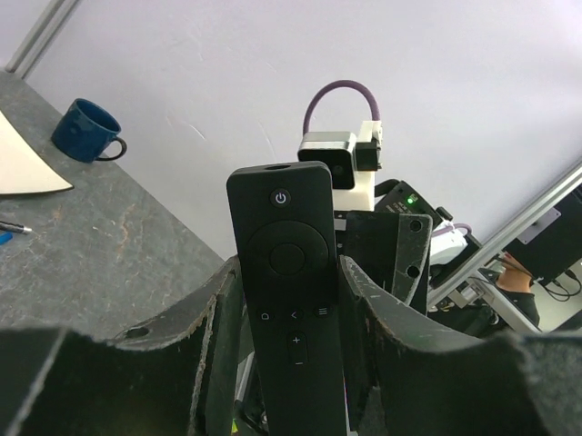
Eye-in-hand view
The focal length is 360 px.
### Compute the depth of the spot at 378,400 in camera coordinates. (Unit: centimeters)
8 cm

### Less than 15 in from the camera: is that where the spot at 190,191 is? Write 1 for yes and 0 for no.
0

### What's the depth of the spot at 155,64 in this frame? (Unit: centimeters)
76 cm

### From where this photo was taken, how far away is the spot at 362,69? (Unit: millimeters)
743 mm

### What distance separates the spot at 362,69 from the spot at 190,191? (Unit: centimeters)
46 cm

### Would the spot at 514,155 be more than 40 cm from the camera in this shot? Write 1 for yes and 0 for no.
1

